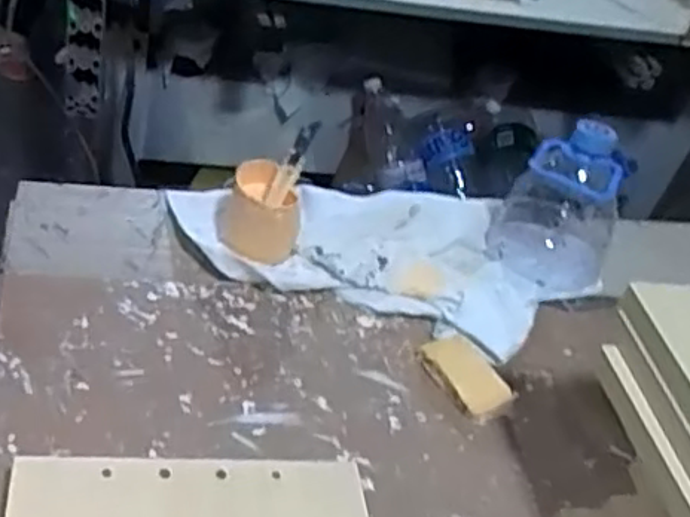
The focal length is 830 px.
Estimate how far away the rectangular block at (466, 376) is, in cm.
59.3
